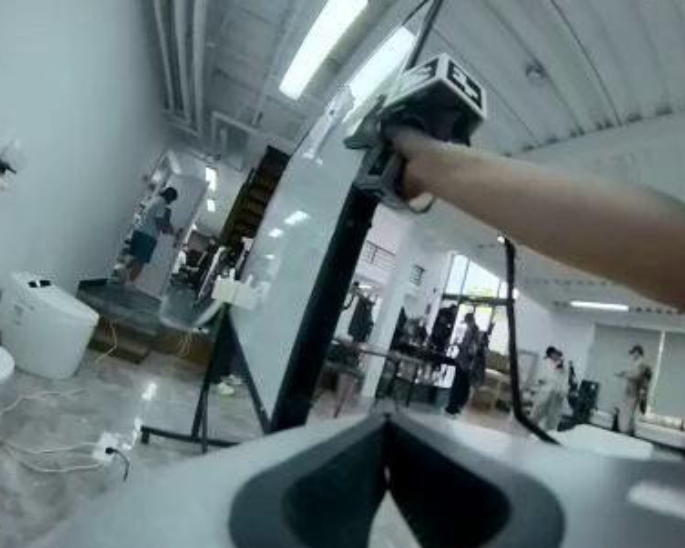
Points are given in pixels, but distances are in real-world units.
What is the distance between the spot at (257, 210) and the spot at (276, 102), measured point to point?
1.74 m
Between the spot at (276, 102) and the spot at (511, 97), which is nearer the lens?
the spot at (511, 97)
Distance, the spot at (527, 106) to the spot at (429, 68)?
2.01 m
